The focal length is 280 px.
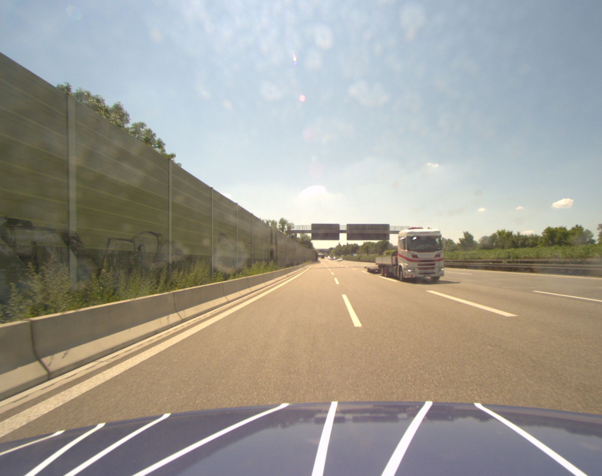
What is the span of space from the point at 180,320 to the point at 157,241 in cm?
393

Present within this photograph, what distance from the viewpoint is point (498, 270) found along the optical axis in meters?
25.0

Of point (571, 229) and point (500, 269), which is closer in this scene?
point (500, 269)

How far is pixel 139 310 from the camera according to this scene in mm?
6450

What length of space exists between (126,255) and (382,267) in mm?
19650

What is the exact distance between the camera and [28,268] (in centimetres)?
580

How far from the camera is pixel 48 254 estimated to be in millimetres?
6757

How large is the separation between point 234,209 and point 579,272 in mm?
23775

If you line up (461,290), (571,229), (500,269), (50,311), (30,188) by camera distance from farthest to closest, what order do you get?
(571,229) > (500,269) > (461,290) > (30,188) > (50,311)

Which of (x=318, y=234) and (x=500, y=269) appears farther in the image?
(x=318, y=234)

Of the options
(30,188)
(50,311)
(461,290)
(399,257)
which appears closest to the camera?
(50,311)

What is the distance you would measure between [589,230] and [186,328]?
182 ft

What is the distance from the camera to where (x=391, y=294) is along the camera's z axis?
12152 mm

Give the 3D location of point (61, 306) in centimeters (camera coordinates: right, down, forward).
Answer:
(-407, 121, 529)

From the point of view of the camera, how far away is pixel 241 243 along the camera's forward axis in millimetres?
20231

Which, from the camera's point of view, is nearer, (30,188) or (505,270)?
(30,188)

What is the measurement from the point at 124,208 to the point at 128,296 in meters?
2.83

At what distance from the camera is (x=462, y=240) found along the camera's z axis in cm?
7177

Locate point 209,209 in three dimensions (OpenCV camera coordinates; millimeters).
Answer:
(-4518, -1373, 15093)

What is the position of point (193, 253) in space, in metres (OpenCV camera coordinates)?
(-4.69, 0.73, 13.21)

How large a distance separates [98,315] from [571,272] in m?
25.9

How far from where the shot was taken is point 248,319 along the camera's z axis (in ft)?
27.7

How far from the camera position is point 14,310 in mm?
5194
